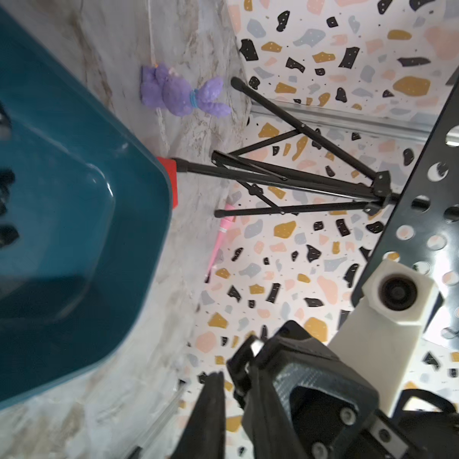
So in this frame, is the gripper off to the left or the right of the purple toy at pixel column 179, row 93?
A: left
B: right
B
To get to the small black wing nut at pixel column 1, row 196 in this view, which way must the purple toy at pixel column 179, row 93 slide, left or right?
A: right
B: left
B
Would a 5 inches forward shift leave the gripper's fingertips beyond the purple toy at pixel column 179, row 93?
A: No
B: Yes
A
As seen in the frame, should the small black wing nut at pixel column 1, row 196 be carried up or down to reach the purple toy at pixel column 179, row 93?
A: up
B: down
A
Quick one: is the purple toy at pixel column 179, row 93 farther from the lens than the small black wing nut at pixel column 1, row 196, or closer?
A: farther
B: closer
A
